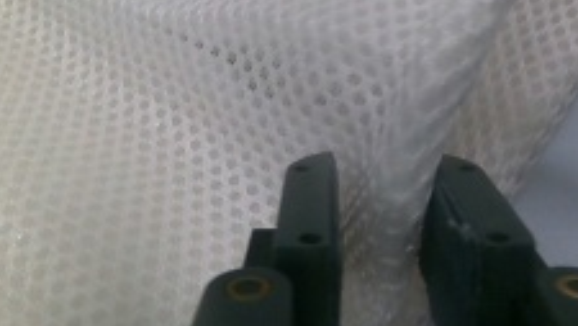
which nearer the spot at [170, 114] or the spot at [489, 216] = The spot at [489, 216].
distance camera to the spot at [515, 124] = 111 mm.
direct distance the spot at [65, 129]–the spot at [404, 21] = 92 mm.
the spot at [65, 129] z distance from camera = 152 mm.
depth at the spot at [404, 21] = 121 mm.
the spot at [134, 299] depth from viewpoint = 111 mm.
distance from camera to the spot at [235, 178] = 123 mm.
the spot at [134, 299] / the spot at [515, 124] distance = 83 mm.
